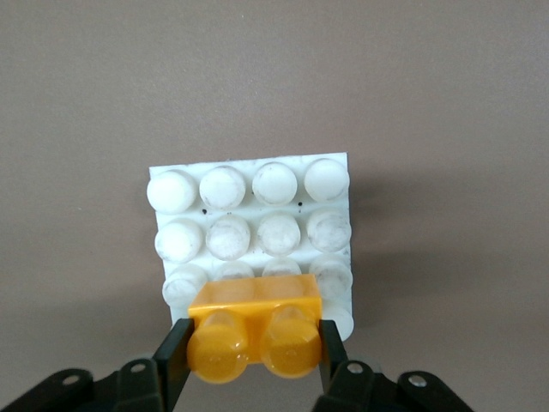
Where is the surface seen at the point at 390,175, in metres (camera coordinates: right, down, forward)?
(0.076, -0.023, 0.223)

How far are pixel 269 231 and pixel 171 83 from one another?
0.112m

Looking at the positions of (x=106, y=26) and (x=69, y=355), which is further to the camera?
(x=69, y=355)

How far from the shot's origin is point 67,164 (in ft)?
0.708

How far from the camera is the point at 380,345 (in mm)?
247

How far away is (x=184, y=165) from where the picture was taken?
0.216 metres

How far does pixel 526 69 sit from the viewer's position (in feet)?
0.694

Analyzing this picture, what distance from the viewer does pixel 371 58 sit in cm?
20.8

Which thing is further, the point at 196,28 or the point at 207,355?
the point at 196,28

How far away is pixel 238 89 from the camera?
21.0 centimetres

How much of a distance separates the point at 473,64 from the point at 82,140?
0.255 m

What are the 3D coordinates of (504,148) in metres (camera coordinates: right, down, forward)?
(0.153, -0.041, 0.221)

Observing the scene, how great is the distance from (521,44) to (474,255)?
5.52 inches

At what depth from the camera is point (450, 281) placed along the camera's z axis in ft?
0.783

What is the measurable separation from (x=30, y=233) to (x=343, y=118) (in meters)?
0.224

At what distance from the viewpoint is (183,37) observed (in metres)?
0.203

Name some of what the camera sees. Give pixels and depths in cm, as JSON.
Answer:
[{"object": "yellow block", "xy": [254, 330], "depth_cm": 15.5}]

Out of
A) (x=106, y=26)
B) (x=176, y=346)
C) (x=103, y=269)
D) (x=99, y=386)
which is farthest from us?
(x=103, y=269)
